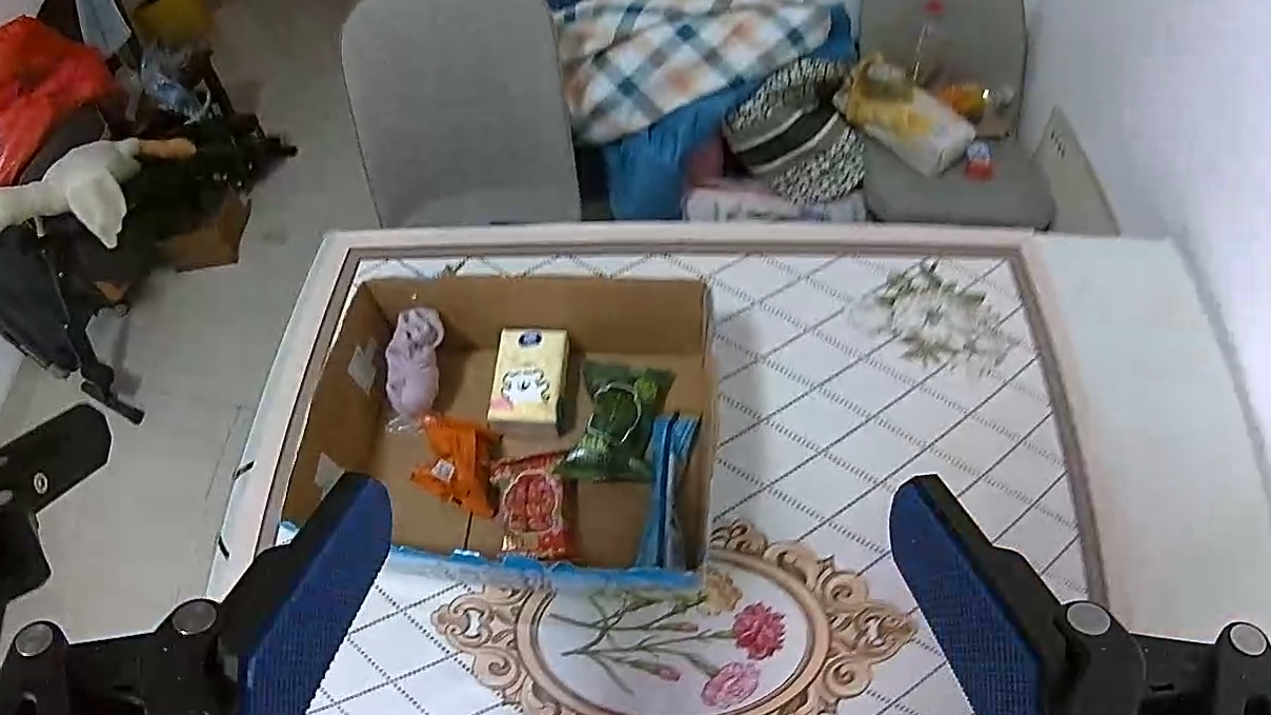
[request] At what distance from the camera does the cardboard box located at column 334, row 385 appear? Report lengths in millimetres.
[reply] About 533 millimetres.
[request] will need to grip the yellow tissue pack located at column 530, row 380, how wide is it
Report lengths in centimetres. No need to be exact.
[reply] It's about 7 centimetres across.
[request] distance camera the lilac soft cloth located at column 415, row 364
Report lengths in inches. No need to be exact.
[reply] Somewhere near 22 inches.
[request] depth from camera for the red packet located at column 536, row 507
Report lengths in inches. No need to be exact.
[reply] Close to 20 inches.
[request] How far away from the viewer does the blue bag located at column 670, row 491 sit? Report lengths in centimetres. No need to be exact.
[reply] Roughly 51 centimetres.
